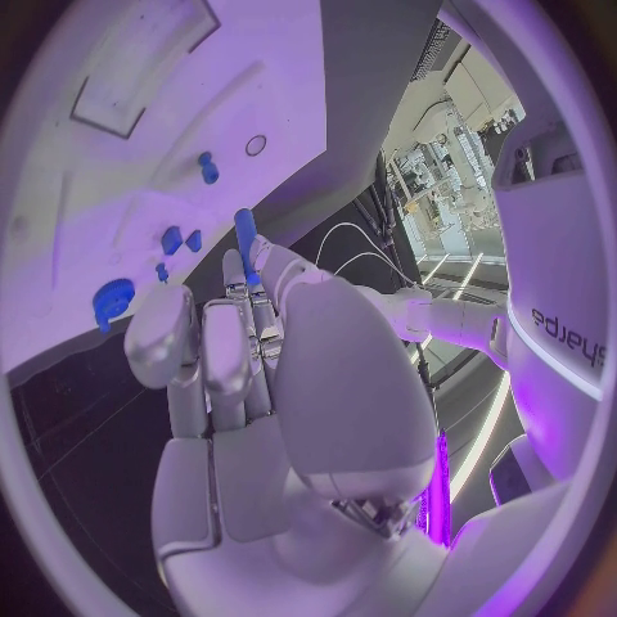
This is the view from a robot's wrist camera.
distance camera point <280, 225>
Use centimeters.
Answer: 40.9 centimeters
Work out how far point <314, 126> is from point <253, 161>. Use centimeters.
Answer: 7.9 centimeters
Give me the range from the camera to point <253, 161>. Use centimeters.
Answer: 15.7 centimeters
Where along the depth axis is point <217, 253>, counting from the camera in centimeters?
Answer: 30.9 centimeters
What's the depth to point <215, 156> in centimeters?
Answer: 11.8 centimeters
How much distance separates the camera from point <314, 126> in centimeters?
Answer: 16.1 centimeters
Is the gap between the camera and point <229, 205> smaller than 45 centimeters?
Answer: yes
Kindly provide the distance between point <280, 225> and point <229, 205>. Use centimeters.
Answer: 22.1 centimeters
